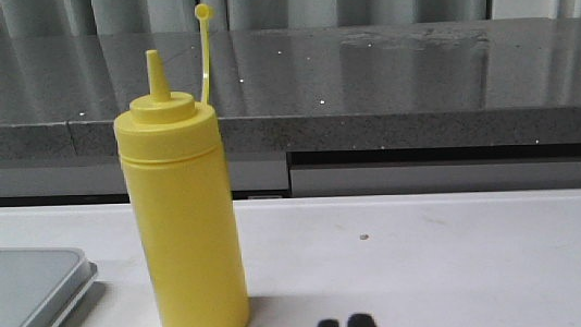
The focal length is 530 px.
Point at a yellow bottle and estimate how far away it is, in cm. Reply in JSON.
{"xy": [168, 135], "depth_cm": 29.9}
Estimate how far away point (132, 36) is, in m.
1.01
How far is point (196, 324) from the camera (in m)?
0.36
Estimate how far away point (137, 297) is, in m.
0.43
